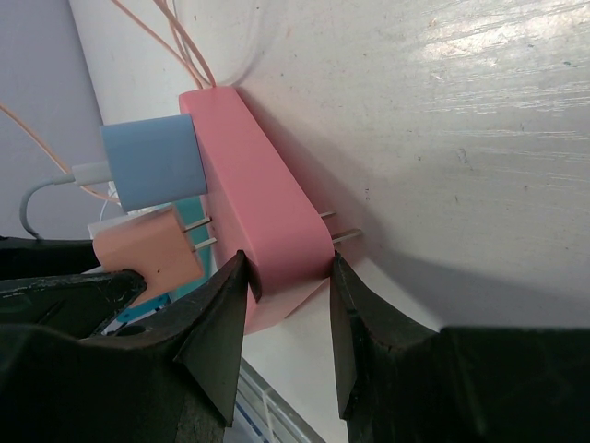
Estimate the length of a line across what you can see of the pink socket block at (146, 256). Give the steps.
Physical size ≈ 4.1 cm
Endpoints: (112, 271), (189, 238)
Apparent size = √((189 − 112)² + (271 − 238)²) = 84 px
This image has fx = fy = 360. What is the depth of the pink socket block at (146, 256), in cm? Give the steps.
Depth = focal length × physical size / apparent size = 360 × 4.1 / 84 = 17.6 cm
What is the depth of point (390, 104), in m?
0.12
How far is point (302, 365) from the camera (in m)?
0.24
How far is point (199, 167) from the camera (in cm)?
17.9
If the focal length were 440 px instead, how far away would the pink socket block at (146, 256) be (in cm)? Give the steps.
Depth = focal length × physical size / apparent size = 440 × 4.1 / 84 = 21.5 cm
